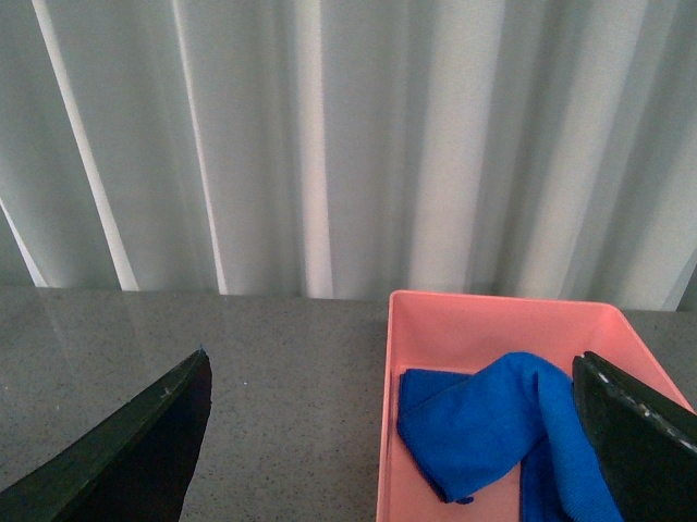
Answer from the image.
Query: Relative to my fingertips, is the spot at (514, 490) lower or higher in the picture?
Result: Lower.
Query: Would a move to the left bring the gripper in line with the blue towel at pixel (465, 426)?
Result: No.
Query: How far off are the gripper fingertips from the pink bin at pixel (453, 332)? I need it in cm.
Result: 43.4 cm.
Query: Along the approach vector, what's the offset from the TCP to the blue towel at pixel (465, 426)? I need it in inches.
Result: 8.0 in.
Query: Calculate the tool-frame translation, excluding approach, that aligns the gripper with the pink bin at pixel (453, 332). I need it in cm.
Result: 11.5 cm to the right / 25.6 cm down.
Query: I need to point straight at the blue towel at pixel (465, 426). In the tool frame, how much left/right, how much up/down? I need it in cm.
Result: 10.2 cm to the right / 26.8 cm down.
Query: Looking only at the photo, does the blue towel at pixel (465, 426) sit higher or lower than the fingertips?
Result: Lower.
